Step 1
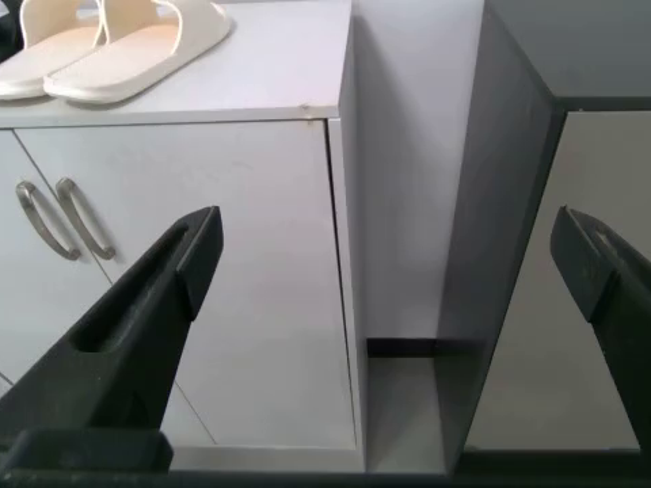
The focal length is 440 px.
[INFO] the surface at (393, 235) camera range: 0.87 m.
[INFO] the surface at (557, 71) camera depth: 0.37 m.
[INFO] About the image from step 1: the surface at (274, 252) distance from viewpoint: 0.52 m.
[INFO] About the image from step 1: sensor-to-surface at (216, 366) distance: 0.75 m.
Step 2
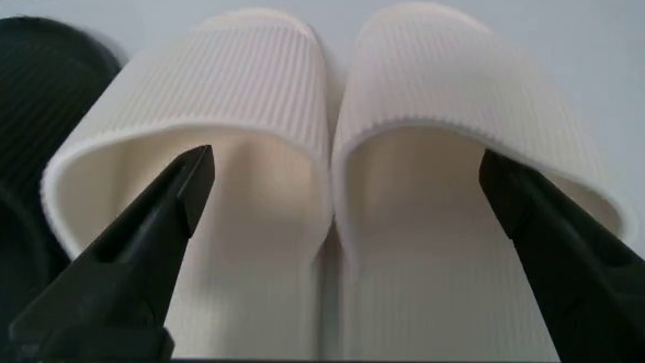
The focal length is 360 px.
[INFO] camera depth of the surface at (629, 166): 0.17 m.
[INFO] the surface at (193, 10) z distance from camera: 0.22 m.
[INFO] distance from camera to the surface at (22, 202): 0.13 m.
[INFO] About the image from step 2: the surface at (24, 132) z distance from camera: 0.14 m.
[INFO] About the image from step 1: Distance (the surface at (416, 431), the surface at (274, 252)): 0.62 m.
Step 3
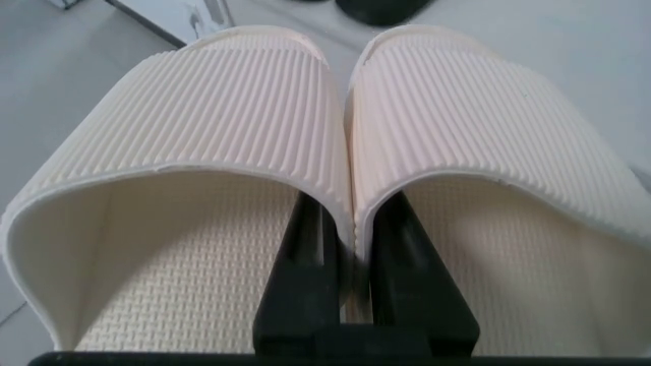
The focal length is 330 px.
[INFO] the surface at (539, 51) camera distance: 0.25 m.
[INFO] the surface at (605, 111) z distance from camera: 0.22 m.
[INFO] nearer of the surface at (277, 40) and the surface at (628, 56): The surface at (277, 40).
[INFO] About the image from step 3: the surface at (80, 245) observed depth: 0.12 m.
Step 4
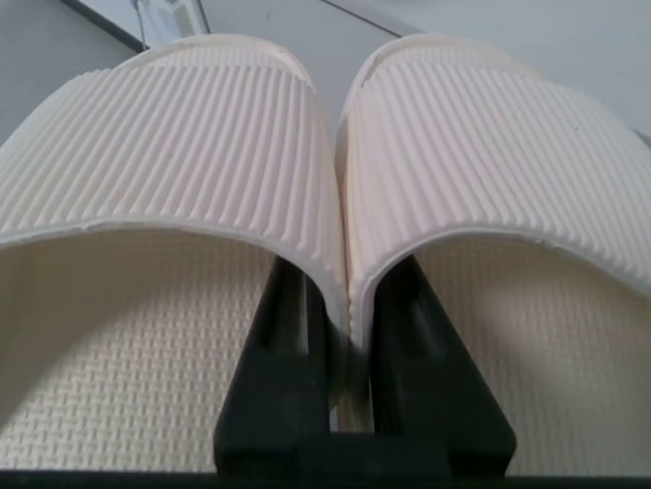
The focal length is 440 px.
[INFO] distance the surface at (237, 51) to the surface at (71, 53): 1.56 m.
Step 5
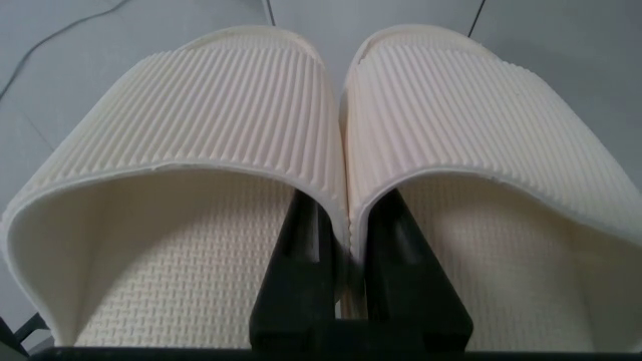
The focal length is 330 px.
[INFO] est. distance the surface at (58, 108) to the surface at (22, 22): 0.42 m.
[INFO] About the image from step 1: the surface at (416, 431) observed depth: 0.93 m.
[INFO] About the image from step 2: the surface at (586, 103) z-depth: 0.19 m.
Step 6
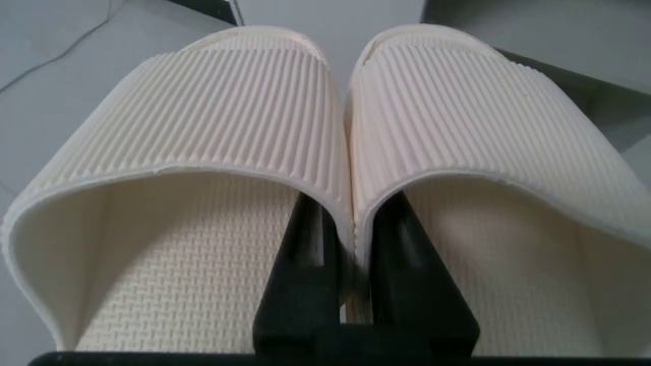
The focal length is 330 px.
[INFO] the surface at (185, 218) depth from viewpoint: 0.13 m.
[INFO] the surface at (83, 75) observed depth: 0.94 m.
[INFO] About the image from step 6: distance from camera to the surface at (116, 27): 1.01 m.
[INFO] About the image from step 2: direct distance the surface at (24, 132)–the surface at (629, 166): 0.27 m.
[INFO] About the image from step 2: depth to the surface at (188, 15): 0.22 m.
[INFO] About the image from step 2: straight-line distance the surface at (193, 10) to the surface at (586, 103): 0.23 m.
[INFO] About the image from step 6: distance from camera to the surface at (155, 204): 0.13 m.
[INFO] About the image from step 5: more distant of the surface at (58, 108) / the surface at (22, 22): The surface at (22, 22).
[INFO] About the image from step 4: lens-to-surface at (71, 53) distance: 1.40 m.
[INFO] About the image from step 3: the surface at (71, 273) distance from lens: 0.12 m.
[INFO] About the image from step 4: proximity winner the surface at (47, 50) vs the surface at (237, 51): The surface at (237, 51).
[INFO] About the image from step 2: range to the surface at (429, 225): 0.15 m.
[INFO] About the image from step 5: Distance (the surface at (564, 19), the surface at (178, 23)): 0.93 m.
